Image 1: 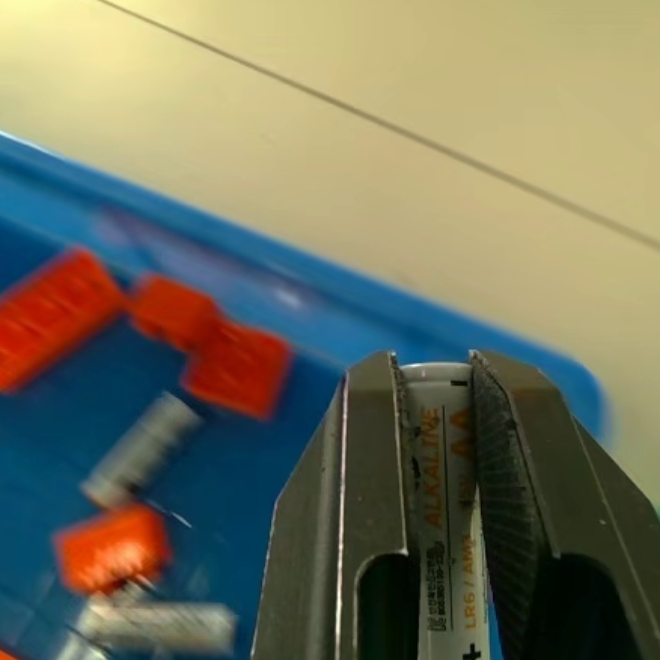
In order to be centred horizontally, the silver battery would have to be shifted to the right.
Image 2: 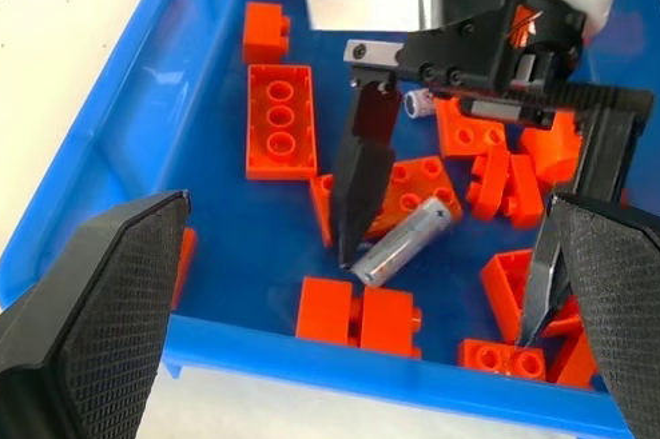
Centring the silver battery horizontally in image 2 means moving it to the left.
